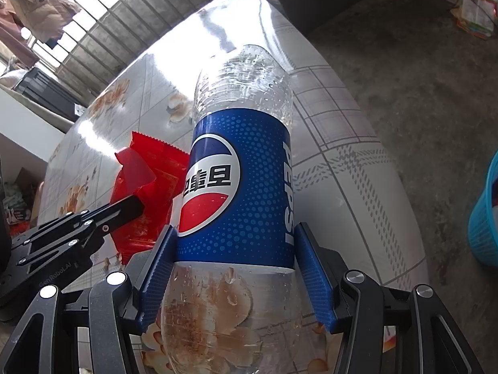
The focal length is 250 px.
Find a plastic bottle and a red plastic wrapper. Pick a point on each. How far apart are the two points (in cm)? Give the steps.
Plastic bottle: at (230, 305), depth ≈ 7.9 cm
Red plastic wrapper: at (152, 174), depth ≈ 18.4 cm
Offset across the image ≈ 8.0 cm
Depth offset = 18.4 - 7.9 = 10.5 cm
Straight-line distance = sqrt(offset across the image^2 + depth offset^2) = sqrt(8.0^2 + 10.5^2) = 13.2 cm
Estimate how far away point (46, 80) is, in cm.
130.5
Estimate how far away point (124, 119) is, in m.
0.370
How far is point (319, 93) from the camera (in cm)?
19.4
